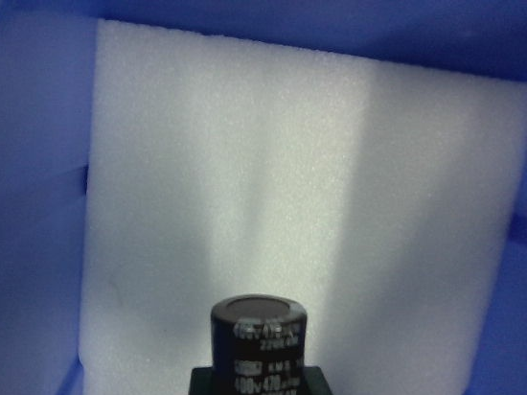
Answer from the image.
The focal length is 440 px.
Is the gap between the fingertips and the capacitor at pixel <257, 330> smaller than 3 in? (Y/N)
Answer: Y
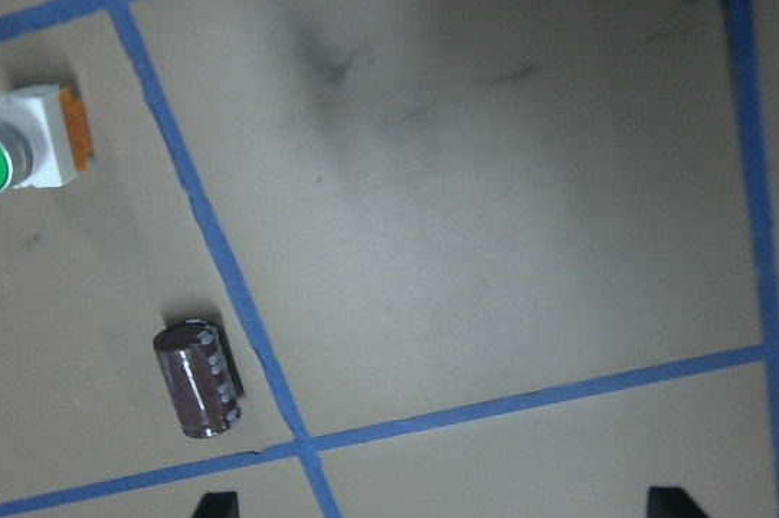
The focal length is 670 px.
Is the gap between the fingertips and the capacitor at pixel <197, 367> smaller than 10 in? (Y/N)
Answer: Y
